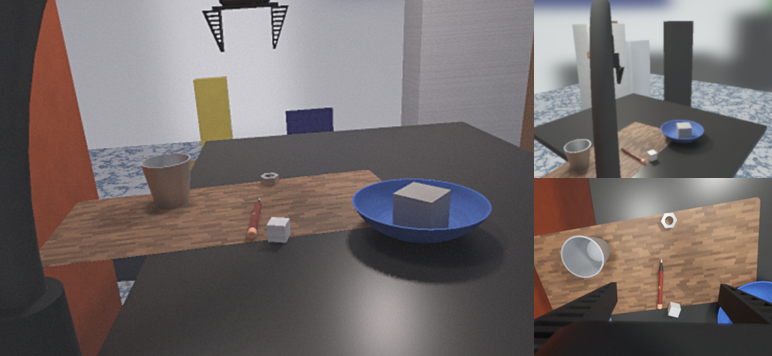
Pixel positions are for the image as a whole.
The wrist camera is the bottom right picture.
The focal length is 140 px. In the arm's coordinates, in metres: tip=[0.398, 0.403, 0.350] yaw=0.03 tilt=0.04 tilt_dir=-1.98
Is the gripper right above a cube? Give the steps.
Cube: at (674, 309)
Going straight down, the gripper lands at: (661, 244)
Error right in the image ≈ 0.039 m
Error up in the image ≈ -0.173 m
Image right, in the arm's axes = (cos(yaw), sin(yaw)) = (cos(0.03), sin(0.03)) = (1.000, 0.030)
Image up, in the arm's axes = (-sin(yaw), cos(yaw)) = (-0.030, 1.000)
Move = error right * image right + error up * image up = 0.039 * (1.000, 0.030) + (-0.173) * (-0.030, 1.000) = (0.044, -0.172) m
New position = tip + move = (0.398, 0.403) + (0.044, -0.172) = (0.442, 0.231) m
Length of the move = sqrt(0.044^2 + (-0.172)^2) = 0.178 m
Lined up (within 0.02 m)? 0.178 >= 0.02, so no
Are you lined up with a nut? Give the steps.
Nut: at (674, 219)
Going straight down, the gripper lands at: (661, 244)
Error right in the image ≈ 0.027 m
Error up in the image ≈ 0.062 m
Image right, in the arm's axes = (cos(yaw), sin(yaw)) = (cos(0.03), sin(0.03)) = (1.000, 0.030)
Image up, in the arm's axes = (-sin(yaw), cos(yaw)) = (-0.030, 1.000)
Move = error right * image right + error up * image up = 0.027 * (1.000, 0.030) + 0.062 * (-0.030, 1.000) = (0.025, 0.063) m
New position = tip + move = (0.398, 0.403) + (0.025, 0.063) = (0.423, 0.466) m
Length of the move = sqrt(0.025^2 + 0.063^2) = 0.068 m
Lined up (within 0.02 m)? 0.068 >= 0.02, so no
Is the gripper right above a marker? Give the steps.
Marker: at (660, 286)
Going straight down, the gripper lands at: (661, 244)
Error right in the image ≈ 0.001 m
Error up in the image ≈ -0.111 m
Image right, in the arm's axes = (cos(yaw), sin(yaw)) = (cos(0.03), sin(0.03)) = (1.000, 0.030)
Image up, in the arm's axes = (-sin(yaw), cos(yaw)) = (-0.030, 1.000)
Move = error right * image right + error up * image up = 0.001 * (1.000, 0.030) + (-0.111) * (-0.030, 1.000) = (0.004, -0.111) m
New position = tip + move = (0.398, 0.403) + (0.004, -0.111) = (0.402, 0.292) m
Length of the move = sqrt(0.004^2 + (-0.111)^2) = 0.111 m
Lined up (within 0.02 m)? 0.111 >= 0.02, so no
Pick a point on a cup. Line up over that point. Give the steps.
Cup: at (585, 255)
Going straight down, the gripper lands at: (661, 244)
Error right in the image ≈ -0.195 m
Error up in the image ≈ -0.027 m
Image right, in the arm's axes = (cos(yaw), sin(yaw)) = (cos(0.03), sin(0.03)) = (1.000, 0.030)
Image up, in the arm's axes = (-sin(yaw), cos(yaw)) = (-0.030, 1.000)
Move = error right * image right + error up * image up = -0.195 * (1.000, 0.030) + (-0.027) * (-0.030, 1.000) = (-0.194, -0.033) m
New position = tip + move = (0.398, 0.403) + (-0.194, -0.033) = (0.204, 0.370) m
Length of the move = sqrt((-0.194)^2 + (-0.033)^2) = 0.197 m
Lined up to begin with (within 0.02 m)? 0.197 >= 0.02, so no
